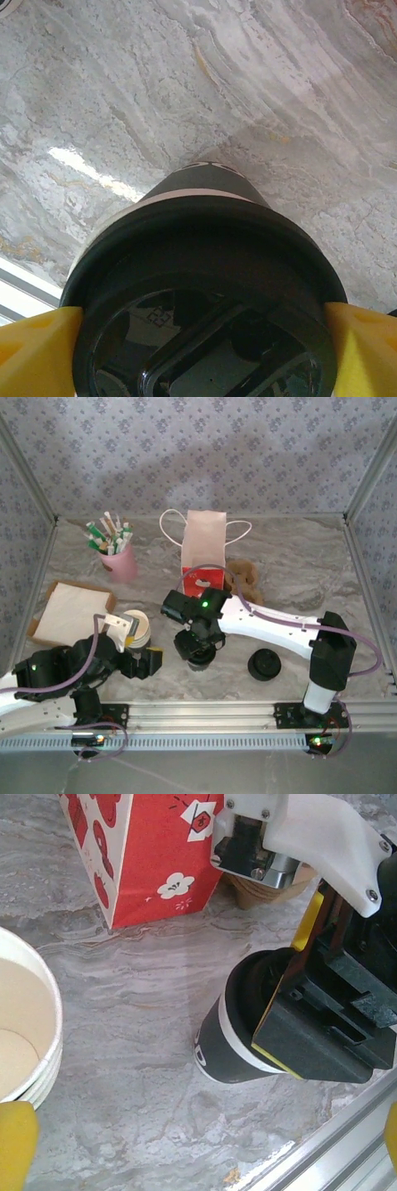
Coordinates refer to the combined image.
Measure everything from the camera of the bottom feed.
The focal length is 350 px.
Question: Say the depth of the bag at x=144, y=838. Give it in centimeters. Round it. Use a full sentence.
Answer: The picture puts the bag at x=144, y=838 at a depth of 26 centimeters.

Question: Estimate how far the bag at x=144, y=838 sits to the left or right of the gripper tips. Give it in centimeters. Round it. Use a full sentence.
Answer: The left/right gap between the gripper fingers and the bag at x=144, y=838 measures 5 centimeters left.

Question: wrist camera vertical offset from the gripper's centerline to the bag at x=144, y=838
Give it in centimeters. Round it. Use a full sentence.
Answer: According to the wrist camera, the bag at x=144, y=838 sits relative to the claw's center line at 6 centimeters up.

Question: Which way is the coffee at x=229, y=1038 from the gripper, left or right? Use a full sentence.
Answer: The side of the gripper that the coffee at x=229, y=1038 is on is the right.

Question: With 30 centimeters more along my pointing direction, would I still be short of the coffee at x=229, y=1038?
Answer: no

